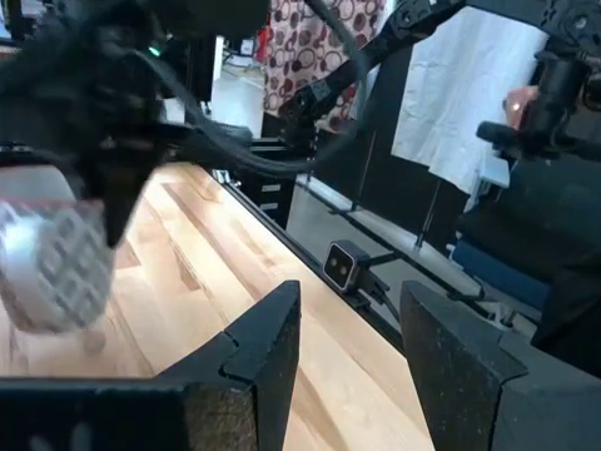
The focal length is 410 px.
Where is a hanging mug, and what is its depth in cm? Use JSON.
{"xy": [41, 262], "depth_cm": 24.5}
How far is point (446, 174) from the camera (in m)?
2.096
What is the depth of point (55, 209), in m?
0.246
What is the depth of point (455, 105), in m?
2.010
